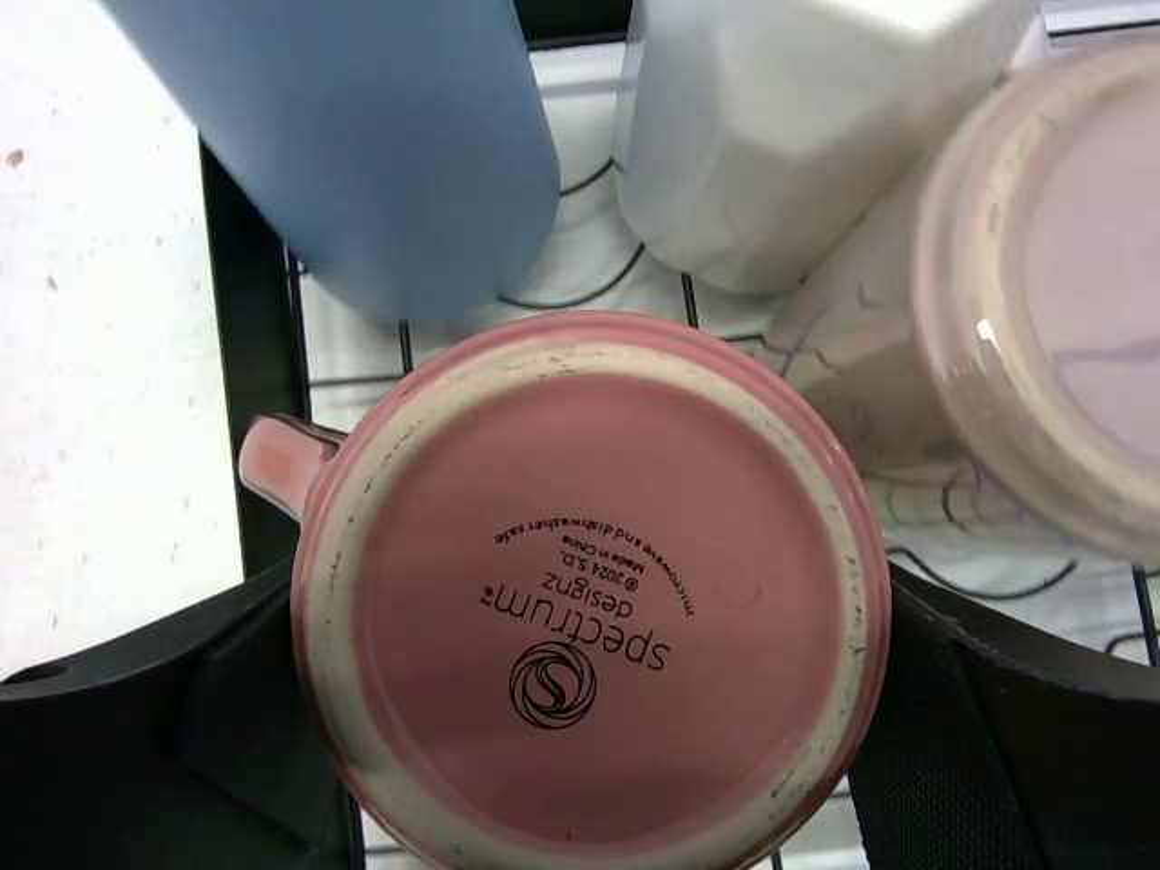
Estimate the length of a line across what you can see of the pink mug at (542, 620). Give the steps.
Actual span ≈ 7.8 cm
Endpoints: (309, 690), (877, 521)
Apparent span = sqrt((877 - 309)^2 + (690 - 521)^2) = 593 px
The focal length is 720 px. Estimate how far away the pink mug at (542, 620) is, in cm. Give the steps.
Distance from the camera = focal length * actual span / apparent span = 720 * 7.8 / 593 = 9.5 cm
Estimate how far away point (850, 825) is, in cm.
21.4
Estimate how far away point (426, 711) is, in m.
0.092
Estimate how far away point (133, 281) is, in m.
0.246
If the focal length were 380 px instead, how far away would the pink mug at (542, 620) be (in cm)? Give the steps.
Distance from the camera = focal length * actual span / apparent span = 380 * 7.8 / 593 = 5.0 cm
